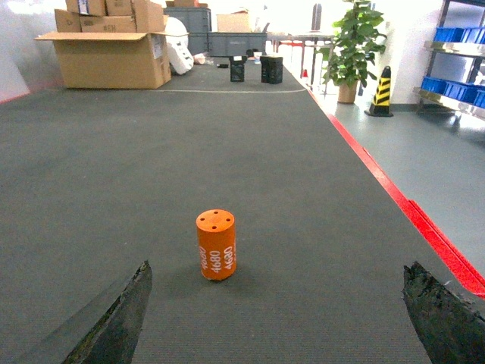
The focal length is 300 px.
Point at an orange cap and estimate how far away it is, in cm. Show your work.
Position in the image: (217, 246)
Endpoints: (214, 208), (220, 279)
Size in the image = sqrt((220 - 214)^2 + (279 - 208)^2) = 71 px
Real size: about 8.8 cm
Distance from the camera = focal length * real size / size in the image = 300 * 8.8 / 71 = 37.2 cm
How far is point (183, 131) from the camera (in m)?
0.911
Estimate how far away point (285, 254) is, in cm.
42.0
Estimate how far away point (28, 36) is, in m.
1.417
